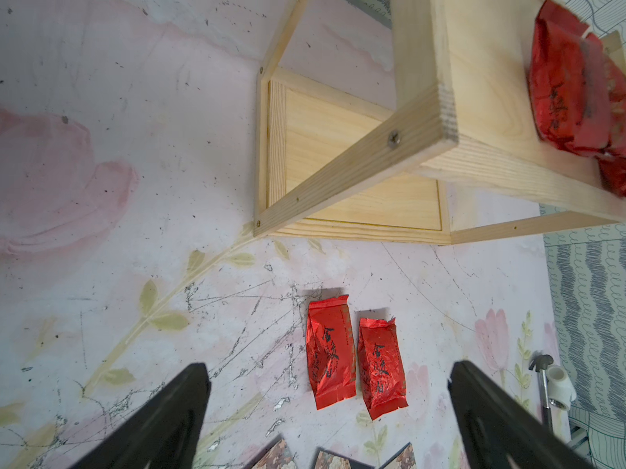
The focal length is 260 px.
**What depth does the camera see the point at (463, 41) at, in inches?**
5 inches.

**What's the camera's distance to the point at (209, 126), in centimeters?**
28 centimeters.

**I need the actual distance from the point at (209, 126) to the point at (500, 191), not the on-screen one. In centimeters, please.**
27 centimeters.

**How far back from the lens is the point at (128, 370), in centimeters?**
22 centimeters.

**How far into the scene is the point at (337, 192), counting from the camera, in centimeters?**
14 centimeters.

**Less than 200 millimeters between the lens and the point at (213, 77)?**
No.

